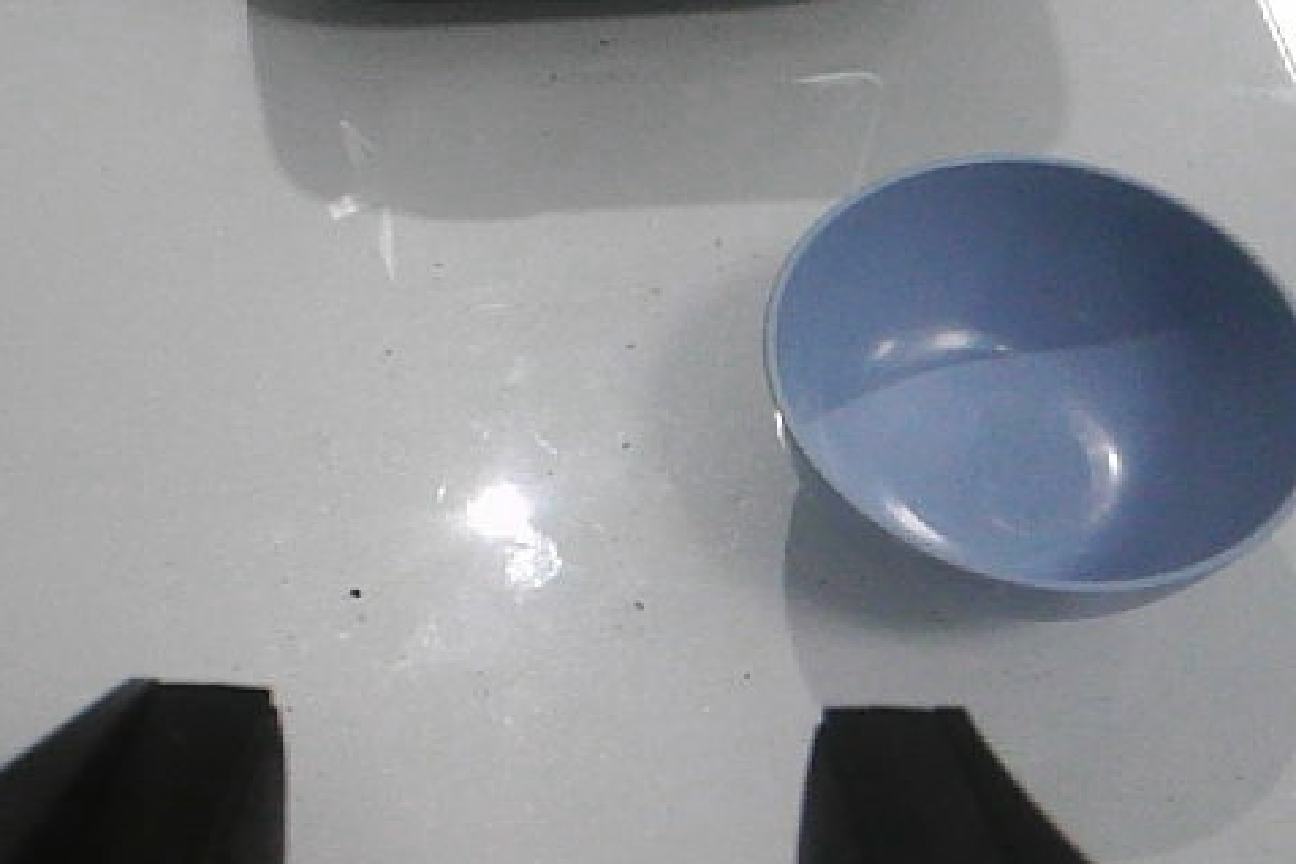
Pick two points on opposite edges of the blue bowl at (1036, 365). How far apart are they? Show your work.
True size ≈ 13.2 cm
Opposite edges: (796, 250), (1295, 499)
Size in the image = √((1295 - 796)² + (499 - 250)²) = 558 px
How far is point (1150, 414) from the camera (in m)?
0.371
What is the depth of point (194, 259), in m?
0.435
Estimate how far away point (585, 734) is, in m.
0.343
